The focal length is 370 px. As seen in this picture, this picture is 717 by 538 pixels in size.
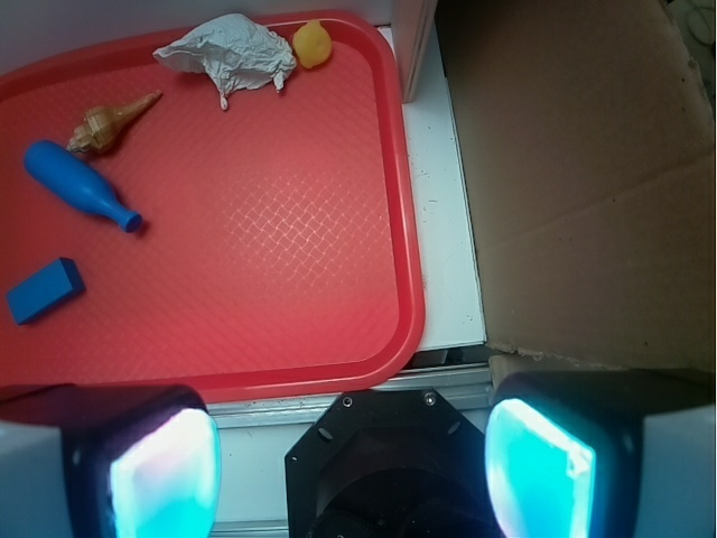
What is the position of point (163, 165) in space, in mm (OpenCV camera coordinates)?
(-146, -90, 299)

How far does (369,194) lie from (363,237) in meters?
0.03

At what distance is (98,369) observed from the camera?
28.7cm

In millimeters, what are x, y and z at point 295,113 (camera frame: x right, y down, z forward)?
(-37, -131, 299)

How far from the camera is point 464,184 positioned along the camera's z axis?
289 mm

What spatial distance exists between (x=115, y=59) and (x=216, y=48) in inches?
4.10

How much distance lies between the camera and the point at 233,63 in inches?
11.16

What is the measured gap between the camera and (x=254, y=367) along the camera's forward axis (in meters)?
0.28

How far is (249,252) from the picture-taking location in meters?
0.29

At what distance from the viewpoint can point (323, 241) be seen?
0.953 ft

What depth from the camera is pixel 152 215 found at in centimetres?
29.6

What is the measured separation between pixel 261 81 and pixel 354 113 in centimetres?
8.1

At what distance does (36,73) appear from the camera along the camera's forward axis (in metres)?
0.30

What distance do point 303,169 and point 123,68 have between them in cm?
18.8

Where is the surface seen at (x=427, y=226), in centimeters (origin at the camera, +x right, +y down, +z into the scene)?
(6.8, -3.7, 28.9)

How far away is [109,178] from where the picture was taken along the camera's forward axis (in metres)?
0.30

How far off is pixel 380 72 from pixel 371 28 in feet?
0.12

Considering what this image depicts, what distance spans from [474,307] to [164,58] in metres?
0.30
